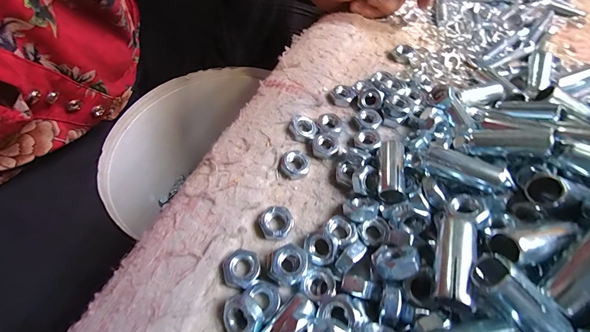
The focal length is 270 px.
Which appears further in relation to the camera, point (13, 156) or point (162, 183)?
point (162, 183)

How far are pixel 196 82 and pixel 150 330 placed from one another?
40.8 cm

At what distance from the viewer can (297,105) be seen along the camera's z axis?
0.191 metres

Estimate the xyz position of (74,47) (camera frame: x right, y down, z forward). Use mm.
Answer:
(-180, -96, 223)

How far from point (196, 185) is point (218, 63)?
32.3 centimetres

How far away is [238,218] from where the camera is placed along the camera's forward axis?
0.144 m

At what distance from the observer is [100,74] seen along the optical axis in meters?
0.263

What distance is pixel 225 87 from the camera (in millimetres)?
474

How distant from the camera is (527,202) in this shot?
0.385 ft

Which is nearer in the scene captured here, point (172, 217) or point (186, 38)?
point (172, 217)

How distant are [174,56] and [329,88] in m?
0.311

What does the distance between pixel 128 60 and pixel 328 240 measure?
0.984 ft

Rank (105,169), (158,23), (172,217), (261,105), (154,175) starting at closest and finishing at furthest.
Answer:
(172,217) < (261,105) < (105,169) < (158,23) < (154,175)

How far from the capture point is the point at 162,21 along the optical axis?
1.277ft

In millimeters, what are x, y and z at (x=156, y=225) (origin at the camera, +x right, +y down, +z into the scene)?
(-71, 30, 140)

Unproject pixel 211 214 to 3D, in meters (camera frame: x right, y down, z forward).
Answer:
(-0.044, 0.025, 0.143)

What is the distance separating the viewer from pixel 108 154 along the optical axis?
0.358m

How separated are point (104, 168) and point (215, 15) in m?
0.254

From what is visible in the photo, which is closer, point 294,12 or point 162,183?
point 294,12

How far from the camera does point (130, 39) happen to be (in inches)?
11.43

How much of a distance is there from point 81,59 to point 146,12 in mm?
194

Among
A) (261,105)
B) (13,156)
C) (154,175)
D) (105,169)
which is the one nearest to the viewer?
(261,105)

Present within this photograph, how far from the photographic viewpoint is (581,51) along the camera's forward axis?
0.244 m
